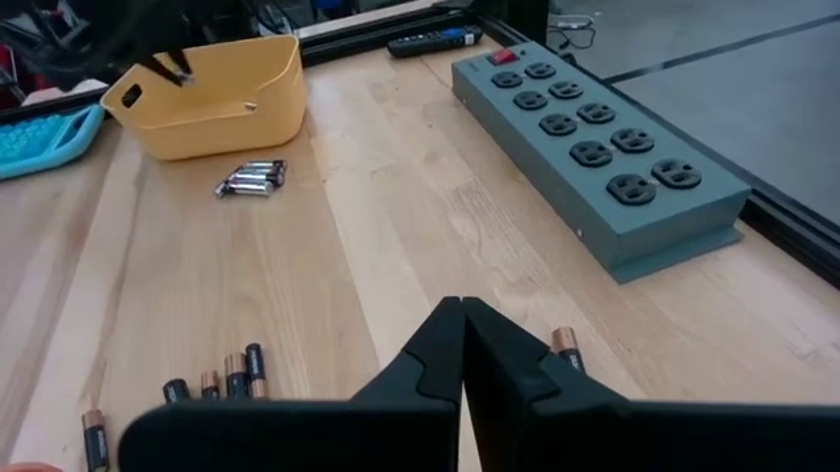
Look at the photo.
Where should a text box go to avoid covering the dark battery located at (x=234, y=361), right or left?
right
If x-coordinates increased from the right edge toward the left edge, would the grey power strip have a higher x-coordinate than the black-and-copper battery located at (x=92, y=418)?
no
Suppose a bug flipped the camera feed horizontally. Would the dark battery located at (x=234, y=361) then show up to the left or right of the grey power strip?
right
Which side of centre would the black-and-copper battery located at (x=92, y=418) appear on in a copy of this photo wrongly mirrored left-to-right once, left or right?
right
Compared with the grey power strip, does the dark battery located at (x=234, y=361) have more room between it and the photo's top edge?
yes
